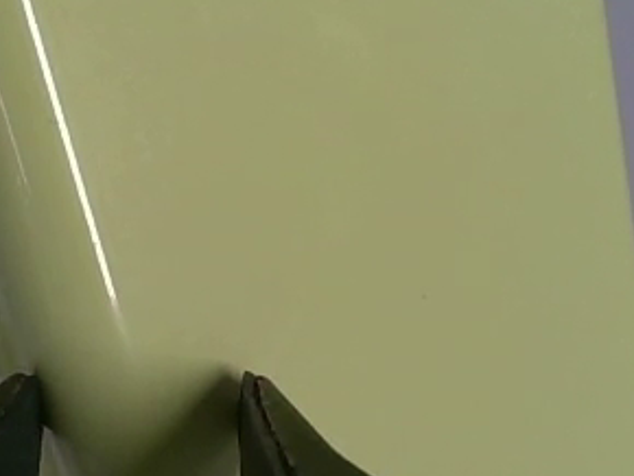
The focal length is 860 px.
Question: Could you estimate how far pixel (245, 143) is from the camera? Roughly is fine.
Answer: Along the camera's viewing axis, pixel (245, 143) is 14 centimeters out.

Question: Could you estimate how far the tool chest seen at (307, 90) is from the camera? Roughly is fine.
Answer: Along the camera's viewing axis, the tool chest seen at (307, 90) is 15 centimeters out.

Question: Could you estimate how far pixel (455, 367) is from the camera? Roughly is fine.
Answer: Along the camera's viewing axis, pixel (455, 367) is 17 centimeters out.

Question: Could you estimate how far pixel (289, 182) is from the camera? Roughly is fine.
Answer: Along the camera's viewing axis, pixel (289, 182) is 15 centimeters out.

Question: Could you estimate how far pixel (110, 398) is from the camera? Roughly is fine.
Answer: Along the camera's viewing axis, pixel (110, 398) is 13 centimeters out.

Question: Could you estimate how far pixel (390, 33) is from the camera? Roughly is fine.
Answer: Along the camera's viewing axis, pixel (390, 33) is 16 centimeters out.

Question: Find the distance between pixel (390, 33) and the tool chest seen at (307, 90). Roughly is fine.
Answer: The segment joining pixel (390, 33) and the tool chest seen at (307, 90) has a length of 2 centimeters.

